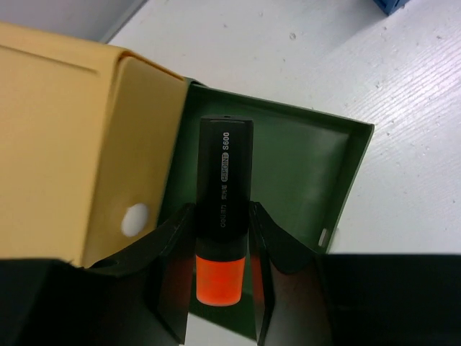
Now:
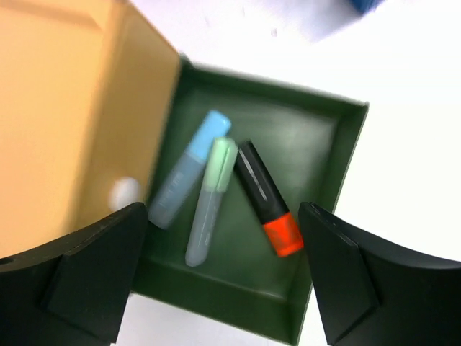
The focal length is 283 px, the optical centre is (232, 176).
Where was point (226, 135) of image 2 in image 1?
moved
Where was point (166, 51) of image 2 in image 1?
[174, 81]
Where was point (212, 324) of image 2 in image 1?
hidden
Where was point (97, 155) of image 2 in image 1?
[109, 187]
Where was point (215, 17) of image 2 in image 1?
[233, 22]
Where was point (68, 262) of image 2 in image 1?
on the gripper
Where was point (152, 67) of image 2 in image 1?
[159, 99]
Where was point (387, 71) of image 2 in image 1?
[413, 76]
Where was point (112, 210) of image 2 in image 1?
[125, 231]
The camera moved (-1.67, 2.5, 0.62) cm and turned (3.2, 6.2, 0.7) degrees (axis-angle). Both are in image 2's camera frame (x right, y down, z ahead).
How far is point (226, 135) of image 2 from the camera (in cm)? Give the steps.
Same point in image 1: it moved, so can't triangulate
Depth by eye ≈ 25.3 cm
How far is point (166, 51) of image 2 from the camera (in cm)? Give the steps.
Same point in image 1: (174, 81)
Lens distortion: small
With the camera's turn undone = (174, 81) rotated by (-3.2, -6.2, -0.7) degrees = (141, 97)
Disparity in y = 97 − 51 = 46 px
Pixels from centre = 97 − 176 = -79 px
Depth = (focal length × move down − pixels from centre × move ahead) ÷ disparity = (283 × 2.5 − (-79) × 0.62) ÷ 46 = (707.5 − (-48.98)) ÷ 46 = 756.48 ÷ 46 = 16.4 cm
